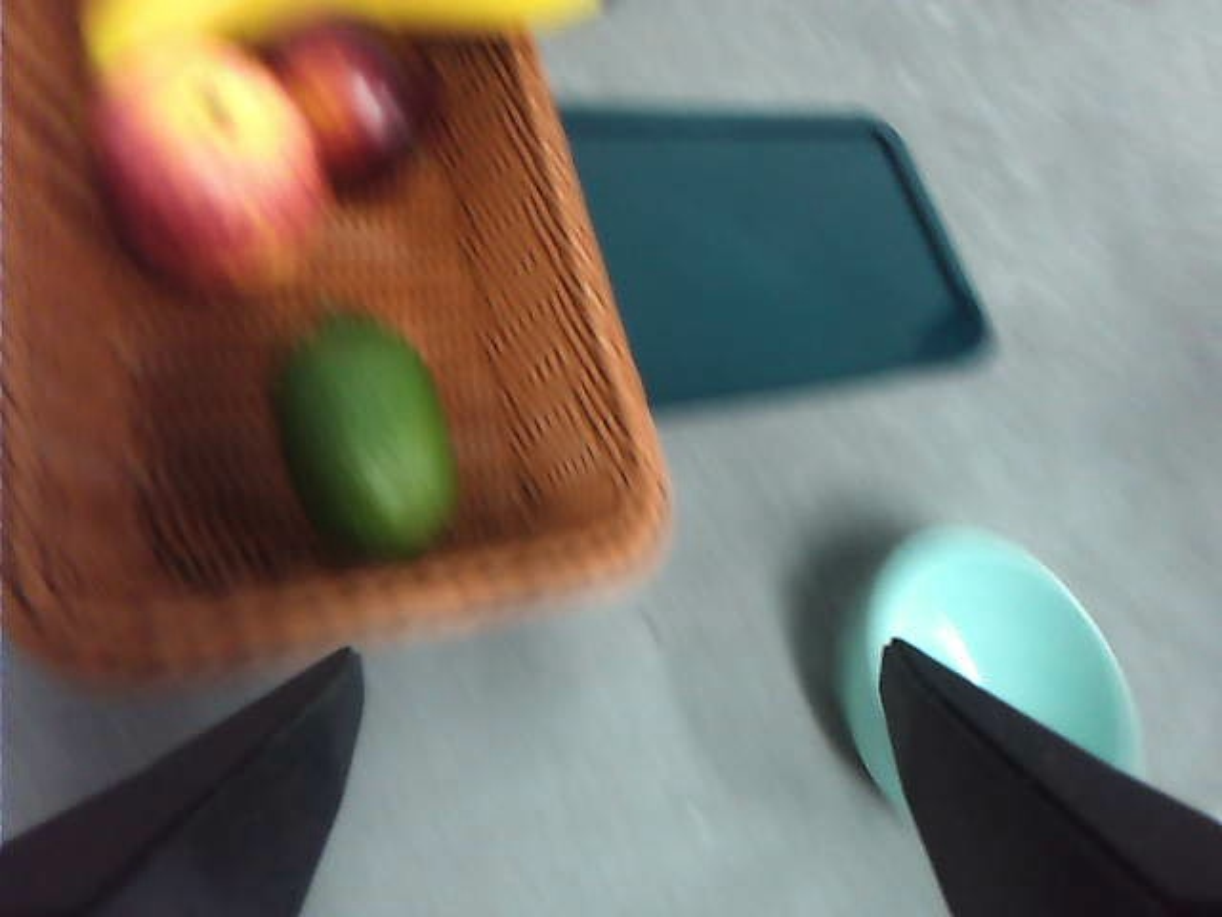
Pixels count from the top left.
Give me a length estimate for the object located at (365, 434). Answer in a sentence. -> I make the object located at (365, 434) about 82 mm.
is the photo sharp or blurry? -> pretty blurry, looks like motion blur
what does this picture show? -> it's a view past a gripper's dark fingers of a woven basket of fruit, a teal tray and a turquoise bowl on a grey surface.
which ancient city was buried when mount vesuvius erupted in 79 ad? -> pompeii was buried by the eruption, along with nearby herculaneum.
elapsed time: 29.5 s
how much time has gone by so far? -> 29.5 seconds
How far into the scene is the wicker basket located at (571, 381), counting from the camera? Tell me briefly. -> Estimated at 321 mm.
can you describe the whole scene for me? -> a brown woven basket holding some fruit sits on a grey surface, with a dark teal tray and a light turquoise bowl nearby. inside the basket there's a red and yellow fruit, a darker reddish one, a smooth green oval one and something yellow at the top edge. two dark gripper fingers reach in from the bottom.
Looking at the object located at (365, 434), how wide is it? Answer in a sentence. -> It's about 50 mm across.
